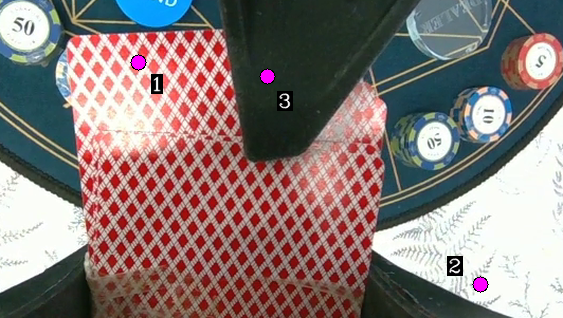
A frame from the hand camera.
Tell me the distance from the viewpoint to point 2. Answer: Point 2 is at a depth of 393 mm.
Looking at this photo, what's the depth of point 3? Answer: From the lens, point 3 is about 86 mm away.
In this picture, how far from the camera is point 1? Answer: From the lens, point 1 is about 91 mm away.
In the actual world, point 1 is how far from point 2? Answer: The estimated distance from point 2 to point 1 is 378 mm.
